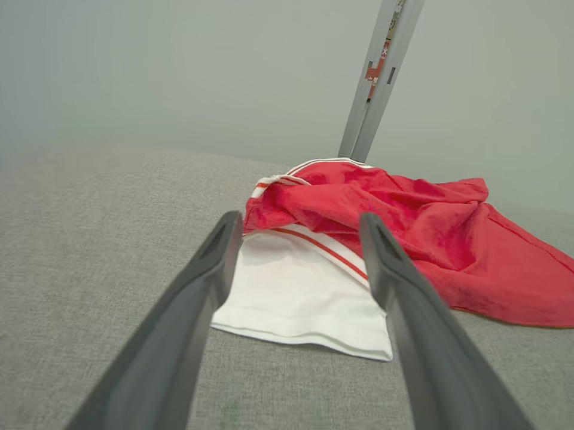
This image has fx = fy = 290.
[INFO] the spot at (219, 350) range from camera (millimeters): 189
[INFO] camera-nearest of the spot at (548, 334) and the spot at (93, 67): spot at (548, 334)
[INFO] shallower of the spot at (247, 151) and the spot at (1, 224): spot at (1, 224)
